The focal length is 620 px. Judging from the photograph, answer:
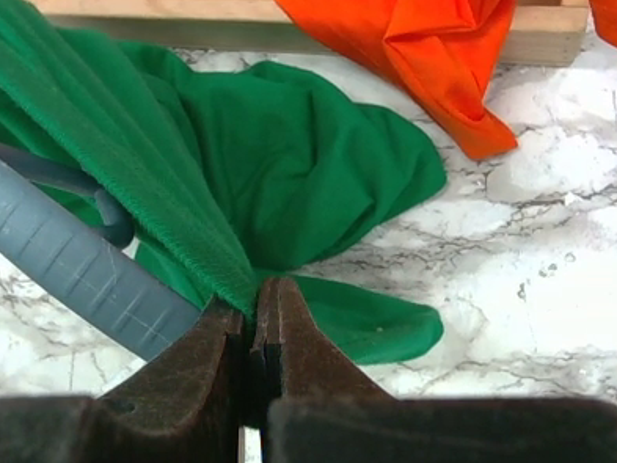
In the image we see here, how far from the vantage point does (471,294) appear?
0.401 metres

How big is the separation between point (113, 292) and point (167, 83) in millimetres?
319

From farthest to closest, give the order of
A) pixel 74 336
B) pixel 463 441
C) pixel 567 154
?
pixel 74 336, pixel 567 154, pixel 463 441

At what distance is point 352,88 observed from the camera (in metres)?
0.437

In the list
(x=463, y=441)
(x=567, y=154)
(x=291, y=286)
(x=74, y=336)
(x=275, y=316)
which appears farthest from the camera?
(x=74, y=336)

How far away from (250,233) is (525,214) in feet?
0.587

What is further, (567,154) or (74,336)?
(74,336)

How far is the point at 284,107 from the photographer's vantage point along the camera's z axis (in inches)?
16.61

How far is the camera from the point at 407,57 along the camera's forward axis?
364 millimetres

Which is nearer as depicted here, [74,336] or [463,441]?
[463,441]

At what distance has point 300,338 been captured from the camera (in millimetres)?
102

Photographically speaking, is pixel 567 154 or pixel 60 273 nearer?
pixel 60 273

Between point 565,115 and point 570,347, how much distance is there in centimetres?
14.6

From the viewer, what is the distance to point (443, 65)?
0.361 meters

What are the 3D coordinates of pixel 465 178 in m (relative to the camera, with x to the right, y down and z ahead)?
(0.103, -0.035, 0.410)

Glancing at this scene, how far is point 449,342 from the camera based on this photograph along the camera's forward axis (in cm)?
40.1

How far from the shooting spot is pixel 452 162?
1.356 feet

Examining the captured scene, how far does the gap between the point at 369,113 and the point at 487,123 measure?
0.075 m

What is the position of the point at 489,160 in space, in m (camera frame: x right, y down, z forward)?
(0.118, -0.047, 0.408)

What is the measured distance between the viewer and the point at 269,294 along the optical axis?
12.8 cm

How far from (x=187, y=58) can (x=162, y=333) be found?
38.9 cm

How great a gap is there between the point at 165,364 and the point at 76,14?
1.380 ft

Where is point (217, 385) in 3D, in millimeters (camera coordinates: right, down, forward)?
(-12, 21, 84)
